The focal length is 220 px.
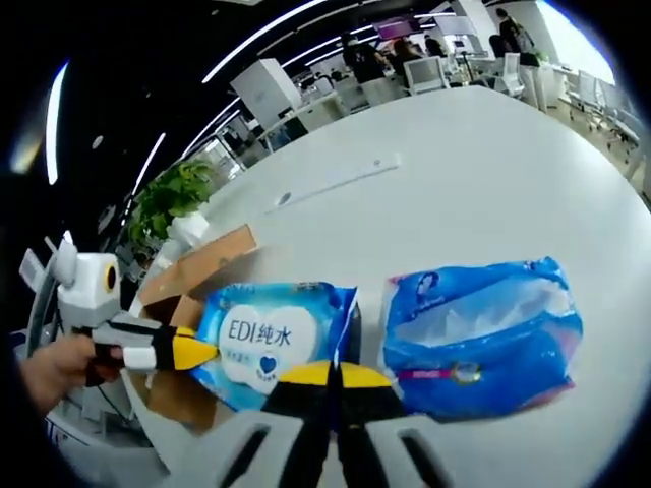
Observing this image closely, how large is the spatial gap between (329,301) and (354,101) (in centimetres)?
307.5

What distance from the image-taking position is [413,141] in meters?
0.351

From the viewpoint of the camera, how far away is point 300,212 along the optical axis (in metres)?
0.372

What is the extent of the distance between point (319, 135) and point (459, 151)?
1.976ft

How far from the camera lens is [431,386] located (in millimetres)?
92

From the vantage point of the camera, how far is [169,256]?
2.900 ft

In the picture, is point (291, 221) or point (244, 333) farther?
point (291, 221)

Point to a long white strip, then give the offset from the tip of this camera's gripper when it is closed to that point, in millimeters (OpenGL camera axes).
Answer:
(336,183), offset (-8, 201, -251)

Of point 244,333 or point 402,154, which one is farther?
point 402,154

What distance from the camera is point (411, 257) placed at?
20.2cm

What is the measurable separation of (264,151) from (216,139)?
5.935 feet

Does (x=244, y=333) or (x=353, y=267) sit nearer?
(x=244, y=333)

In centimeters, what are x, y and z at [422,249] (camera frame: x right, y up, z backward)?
(8.8, 1.2, -20.1)

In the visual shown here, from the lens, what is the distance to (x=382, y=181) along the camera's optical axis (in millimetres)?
310

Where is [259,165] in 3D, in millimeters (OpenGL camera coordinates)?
(-362, 470, -920)

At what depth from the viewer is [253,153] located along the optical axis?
496.7 cm

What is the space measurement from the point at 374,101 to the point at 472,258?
272.4 centimetres

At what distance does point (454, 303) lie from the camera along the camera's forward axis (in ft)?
0.319
